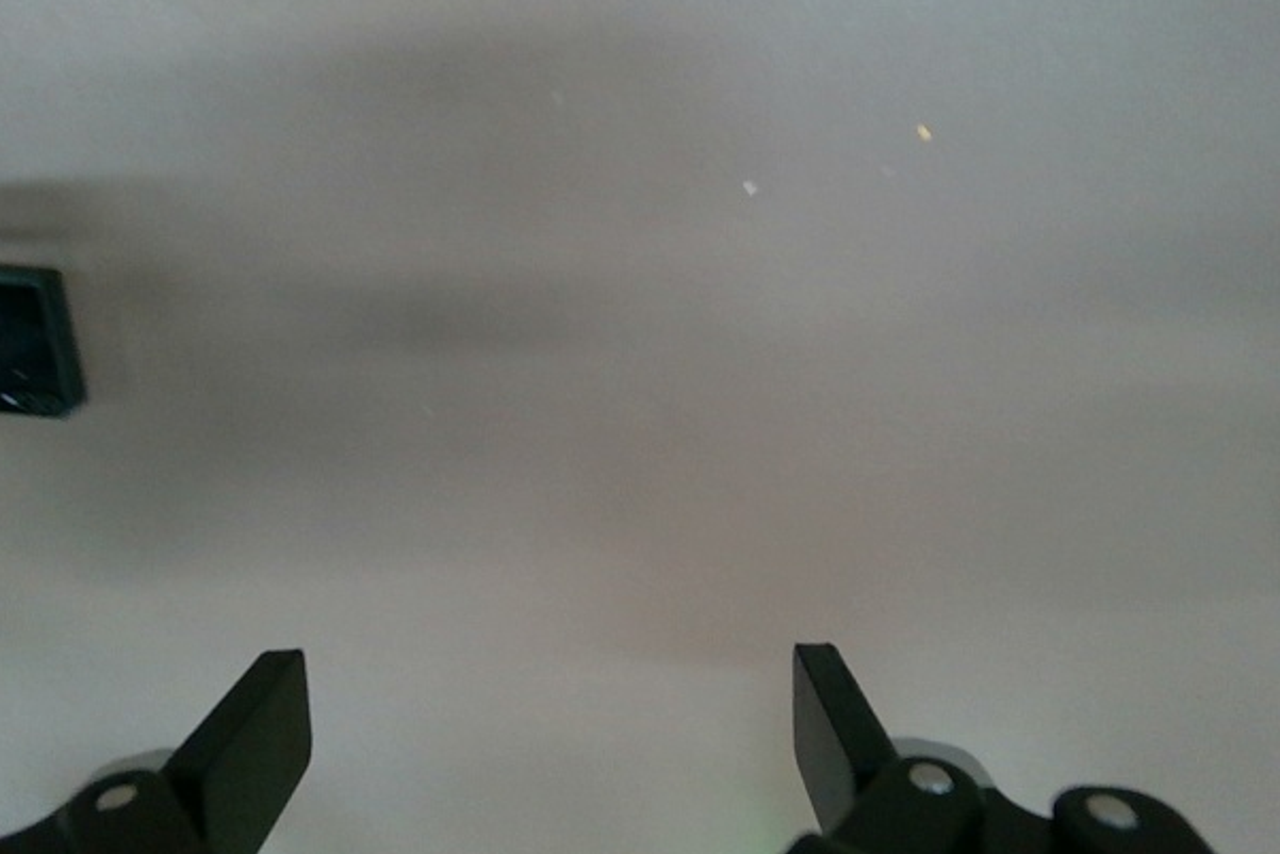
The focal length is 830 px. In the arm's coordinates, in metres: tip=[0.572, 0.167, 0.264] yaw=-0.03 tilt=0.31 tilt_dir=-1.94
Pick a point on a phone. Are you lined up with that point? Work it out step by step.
Phone: pixel (3, 339)
Where the gripper would land: (633, 272)
Gap right in the picture ≈ -0.330 m
Gap up in the picture ≈ -0.036 m
Picture right, in the arm's axes = (cos(yaw), sin(yaw)) = (cos(-0.03), sin(-0.03)) = (1.000, -0.030)
Picture up, in the arm's axes = (-sin(yaw), cos(yaw)) = (0.030, 1.000)
Move = gap right * picture right + gap up * picture up = -0.330 * (1.000, -0.030) + (-0.036) * (0.030, 1.000) = (-0.331, -0.026) m
Target = tip + move = (0.572, 0.167) + (-0.331, -0.026) = (0.241, 0.141) m
Length of the move = sqrt((-0.331)^2 + (-0.026)^2) = 0.332 m
Lined up (within 0.02 m)? 0.332 >= 0.02, so no
